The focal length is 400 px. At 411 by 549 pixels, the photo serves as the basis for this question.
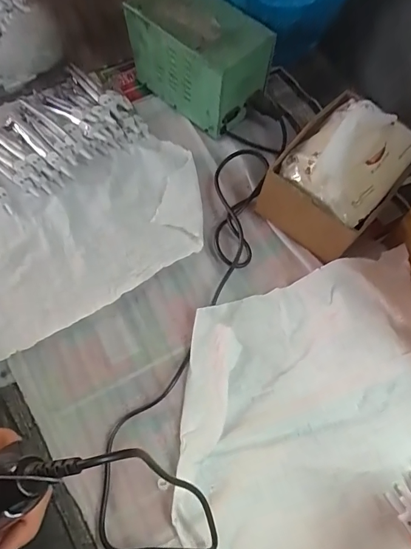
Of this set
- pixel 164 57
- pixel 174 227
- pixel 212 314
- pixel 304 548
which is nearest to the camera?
pixel 304 548

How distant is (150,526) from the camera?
1.081 ft

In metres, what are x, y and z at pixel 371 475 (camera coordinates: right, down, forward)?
(0.149, 0.181, 0.350)

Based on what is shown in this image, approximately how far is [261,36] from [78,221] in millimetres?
287

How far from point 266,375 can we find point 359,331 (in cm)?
10.1

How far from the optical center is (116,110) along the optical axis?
0.532 m

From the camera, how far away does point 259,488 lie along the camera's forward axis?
0.344m

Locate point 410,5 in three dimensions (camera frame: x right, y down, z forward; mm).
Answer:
(235, -307, 499)

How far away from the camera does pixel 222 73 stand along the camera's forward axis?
0.459 meters

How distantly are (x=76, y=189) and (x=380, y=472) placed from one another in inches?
17.23

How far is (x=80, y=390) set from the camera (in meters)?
0.378

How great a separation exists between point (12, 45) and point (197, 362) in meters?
0.502

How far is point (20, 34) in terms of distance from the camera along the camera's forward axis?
0.596 metres

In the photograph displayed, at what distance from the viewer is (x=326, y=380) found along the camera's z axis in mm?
384

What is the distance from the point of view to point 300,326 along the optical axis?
41.5 centimetres

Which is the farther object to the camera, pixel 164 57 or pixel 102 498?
pixel 164 57

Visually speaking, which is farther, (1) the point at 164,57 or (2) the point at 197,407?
(1) the point at 164,57

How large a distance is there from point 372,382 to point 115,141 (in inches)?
15.87

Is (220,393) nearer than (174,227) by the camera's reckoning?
Yes

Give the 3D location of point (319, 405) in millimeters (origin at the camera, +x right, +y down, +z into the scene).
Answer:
(108, 125, 375)

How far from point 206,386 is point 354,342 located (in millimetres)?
151

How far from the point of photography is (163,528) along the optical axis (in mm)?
329

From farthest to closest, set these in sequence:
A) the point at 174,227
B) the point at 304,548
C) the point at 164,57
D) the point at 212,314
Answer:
the point at 164,57
the point at 174,227
the point at 212,314
the point at 304,548
